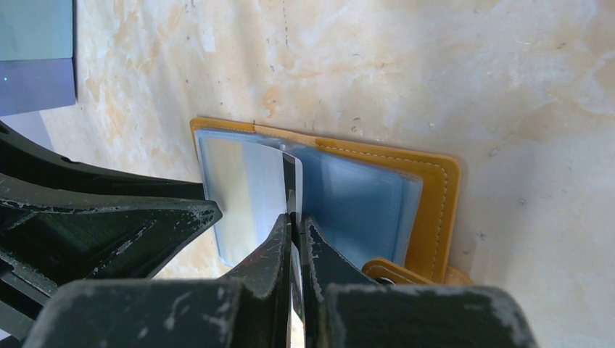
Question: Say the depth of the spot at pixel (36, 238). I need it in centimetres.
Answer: 14.0cm

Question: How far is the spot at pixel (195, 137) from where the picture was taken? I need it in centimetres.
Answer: 19.5cm

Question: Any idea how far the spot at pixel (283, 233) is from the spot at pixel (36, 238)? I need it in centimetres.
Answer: 11.8cm

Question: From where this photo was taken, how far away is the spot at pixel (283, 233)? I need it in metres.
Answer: 0.113m

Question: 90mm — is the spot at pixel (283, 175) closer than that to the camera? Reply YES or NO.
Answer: NO

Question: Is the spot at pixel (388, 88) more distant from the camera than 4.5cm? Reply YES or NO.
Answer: YES

